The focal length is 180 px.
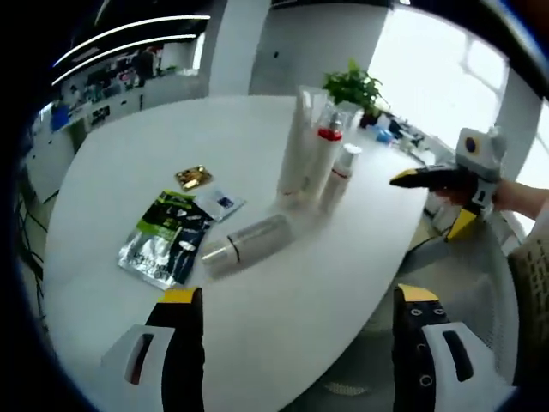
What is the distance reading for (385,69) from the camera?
4.998 feet

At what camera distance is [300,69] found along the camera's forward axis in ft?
7.128

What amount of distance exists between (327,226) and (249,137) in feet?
1.121

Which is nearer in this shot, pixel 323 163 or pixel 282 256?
pixel 282 256

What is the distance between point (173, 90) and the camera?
74.5 cm

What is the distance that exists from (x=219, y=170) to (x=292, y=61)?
9.538 ft

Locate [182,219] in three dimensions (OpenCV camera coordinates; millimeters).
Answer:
(-157, 12, 228)

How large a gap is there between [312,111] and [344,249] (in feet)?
0.644

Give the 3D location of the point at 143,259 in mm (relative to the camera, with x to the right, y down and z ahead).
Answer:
(-187, 61, 167)

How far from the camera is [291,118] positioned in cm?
69.9

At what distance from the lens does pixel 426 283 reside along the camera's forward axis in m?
0.225

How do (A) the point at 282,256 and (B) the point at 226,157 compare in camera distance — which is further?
(B) the point at 226,157

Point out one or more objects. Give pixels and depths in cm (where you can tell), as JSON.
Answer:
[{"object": "silver bottle", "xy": [249, 243], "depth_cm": 20.1}, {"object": "tall white tube", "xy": [296, 142], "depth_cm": 21.3}, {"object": "small white pump bottle", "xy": [343, 172], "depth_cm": 24.7}, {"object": "white round table", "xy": [128, 146]}, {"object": "gold sachet", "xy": [193, 177], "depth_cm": 30.2}, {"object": "red collar", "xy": [329, 135], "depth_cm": 24.2}]

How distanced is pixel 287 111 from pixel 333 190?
2.329ft

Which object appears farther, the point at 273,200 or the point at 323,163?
the point at 273,200

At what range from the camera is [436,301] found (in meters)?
0.066

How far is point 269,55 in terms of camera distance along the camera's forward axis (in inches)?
87.74

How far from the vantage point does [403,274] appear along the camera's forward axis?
0.890 feet
